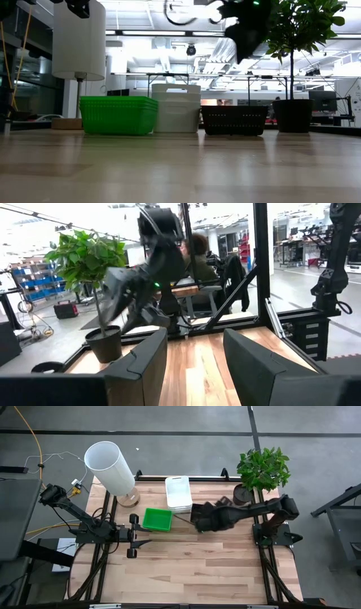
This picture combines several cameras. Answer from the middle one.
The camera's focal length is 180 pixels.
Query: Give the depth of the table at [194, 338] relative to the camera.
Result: 70.4 centimetres.
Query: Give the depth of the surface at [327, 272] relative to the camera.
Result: 64.9 centimetres.
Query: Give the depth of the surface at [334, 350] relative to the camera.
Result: 184.0 centimetres.
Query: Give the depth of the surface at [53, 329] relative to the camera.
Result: 372.9 centimetres.
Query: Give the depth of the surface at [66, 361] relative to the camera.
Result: 63.6 centimetres.
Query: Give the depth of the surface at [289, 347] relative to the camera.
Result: 54.3 centimetres.
